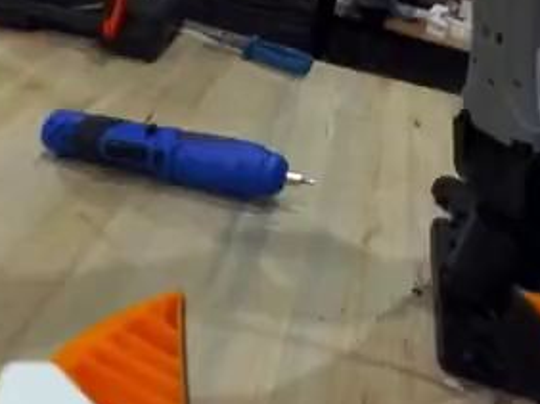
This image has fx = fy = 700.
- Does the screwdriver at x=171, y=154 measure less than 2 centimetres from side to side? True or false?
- false
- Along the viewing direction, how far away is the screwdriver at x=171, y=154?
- 56.0 centimetres
